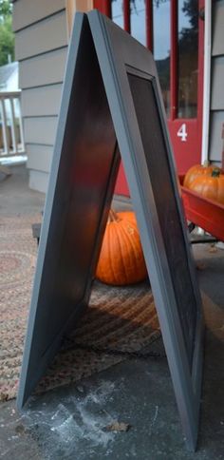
Q: The length of the small orange pumpkin at (121,251) is what?
[A] 0.14 m
[B] 0.03 m
[C] 0.29 m
[D] 0.07 m
A: C
Q: Tell me how far it is between the small orange pumpkin at (121,251) and the chain at (111,351).
[A] 0.28 m
[B] 0.96 m
[C] 0.51 m
A: C
